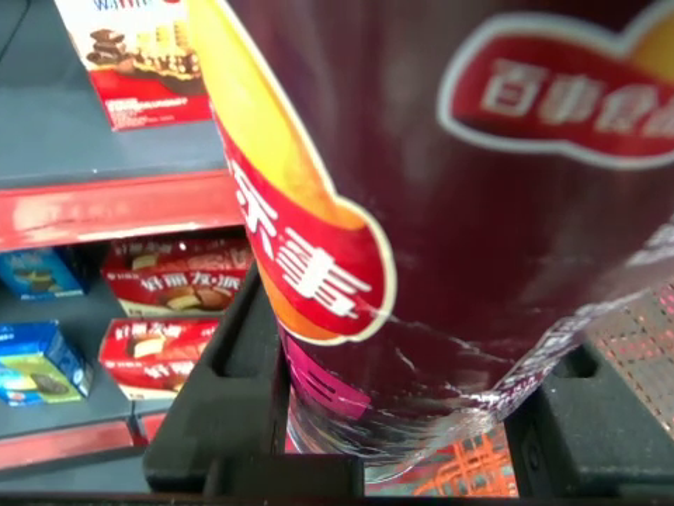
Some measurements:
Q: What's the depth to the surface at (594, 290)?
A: Looks like 2 in.
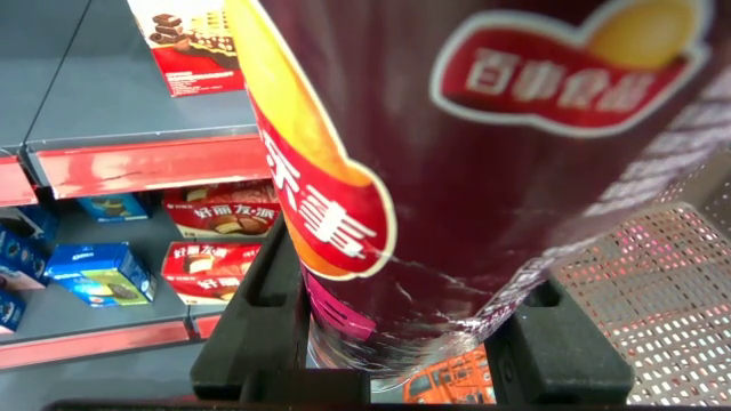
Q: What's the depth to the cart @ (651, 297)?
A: Looks like 16 in.
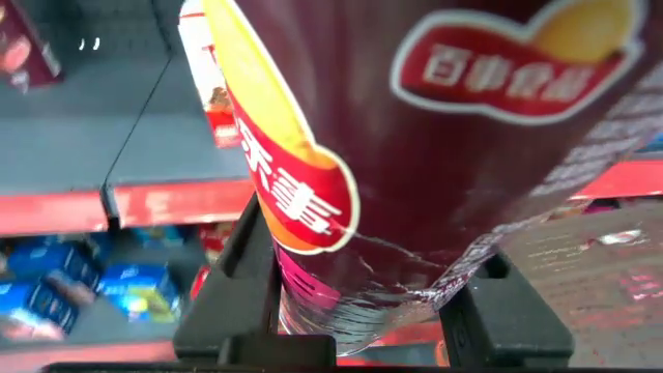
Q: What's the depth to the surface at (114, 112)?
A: Looks like 17 in.
